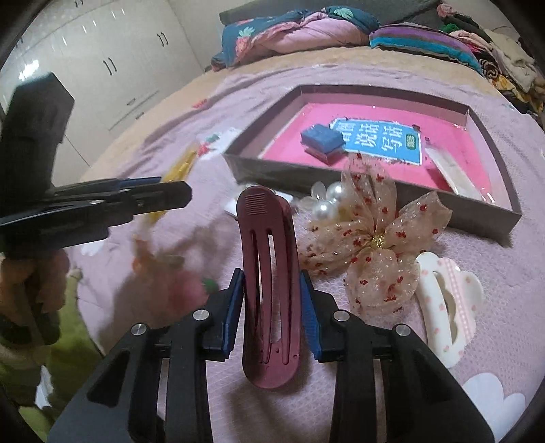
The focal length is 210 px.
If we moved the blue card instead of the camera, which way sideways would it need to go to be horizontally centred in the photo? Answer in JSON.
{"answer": "left"}

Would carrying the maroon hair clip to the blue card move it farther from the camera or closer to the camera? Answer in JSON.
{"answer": "farther"}

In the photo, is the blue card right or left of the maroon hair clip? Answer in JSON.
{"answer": "right"}

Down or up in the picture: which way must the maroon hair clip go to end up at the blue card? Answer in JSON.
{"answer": "up"}

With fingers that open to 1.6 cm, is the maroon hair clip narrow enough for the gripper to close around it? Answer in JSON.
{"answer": false}

